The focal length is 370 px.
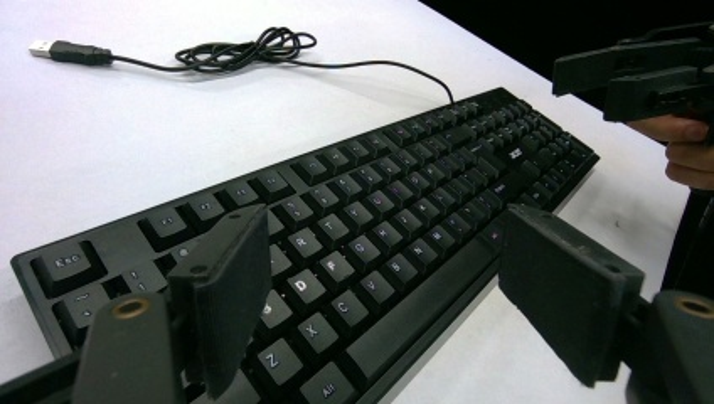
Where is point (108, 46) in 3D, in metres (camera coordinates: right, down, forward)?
(-0.191, -0.120, 0.278)

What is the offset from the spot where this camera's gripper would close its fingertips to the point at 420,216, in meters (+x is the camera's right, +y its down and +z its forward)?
(0.028, 0.001, 0.105)

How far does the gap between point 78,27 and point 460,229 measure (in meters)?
0.33

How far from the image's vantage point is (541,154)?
325mm

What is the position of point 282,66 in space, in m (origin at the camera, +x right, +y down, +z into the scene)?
(-0.069, -0.125, 0.336)

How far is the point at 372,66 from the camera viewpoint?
1.287ft

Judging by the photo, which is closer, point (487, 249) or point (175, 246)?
point (175, 246)

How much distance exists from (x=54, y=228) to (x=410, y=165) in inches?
7.72

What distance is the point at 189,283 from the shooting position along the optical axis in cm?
6.4

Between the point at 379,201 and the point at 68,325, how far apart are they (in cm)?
15.0

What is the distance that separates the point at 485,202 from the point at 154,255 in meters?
0.20

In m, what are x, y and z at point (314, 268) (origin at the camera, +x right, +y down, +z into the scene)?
(-0.020, 0.031, 0.173)

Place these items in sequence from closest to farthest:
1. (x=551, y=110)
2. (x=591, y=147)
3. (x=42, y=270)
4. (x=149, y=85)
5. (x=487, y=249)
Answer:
(x=42, y=270) < (x=487, y=249) < (x=149, y=85) < (x=591, y=147) < (x=551, y=110)

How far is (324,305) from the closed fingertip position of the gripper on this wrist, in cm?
6.8

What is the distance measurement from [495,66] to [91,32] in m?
0.47

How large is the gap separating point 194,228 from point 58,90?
0.509ft

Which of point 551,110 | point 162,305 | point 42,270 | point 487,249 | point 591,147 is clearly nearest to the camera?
point 162,305

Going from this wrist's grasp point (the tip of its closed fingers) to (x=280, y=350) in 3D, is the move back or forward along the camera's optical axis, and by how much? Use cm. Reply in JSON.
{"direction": "forward", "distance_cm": 2.7}

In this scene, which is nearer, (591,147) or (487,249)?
(487,249)

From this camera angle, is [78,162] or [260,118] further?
[260,118]

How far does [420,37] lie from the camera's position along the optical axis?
0.50 metres

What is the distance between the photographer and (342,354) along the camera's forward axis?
0.15 meters

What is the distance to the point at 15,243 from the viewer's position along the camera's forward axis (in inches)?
6.23

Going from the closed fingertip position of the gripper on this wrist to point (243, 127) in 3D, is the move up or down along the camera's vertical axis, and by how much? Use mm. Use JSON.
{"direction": "up", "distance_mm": 61}

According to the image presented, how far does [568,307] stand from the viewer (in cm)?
7.7

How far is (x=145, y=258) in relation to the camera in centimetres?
15.0

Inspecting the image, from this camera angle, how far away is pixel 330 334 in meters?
0.15
